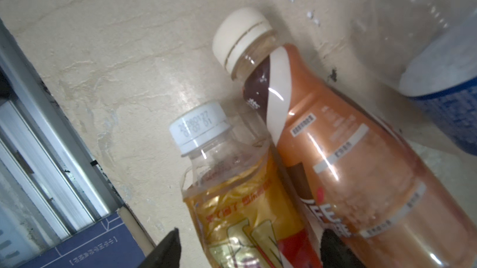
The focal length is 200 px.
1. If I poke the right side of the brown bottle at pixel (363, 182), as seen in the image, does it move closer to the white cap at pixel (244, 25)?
Yes.
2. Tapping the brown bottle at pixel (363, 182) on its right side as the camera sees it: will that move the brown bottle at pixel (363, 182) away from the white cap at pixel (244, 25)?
No.
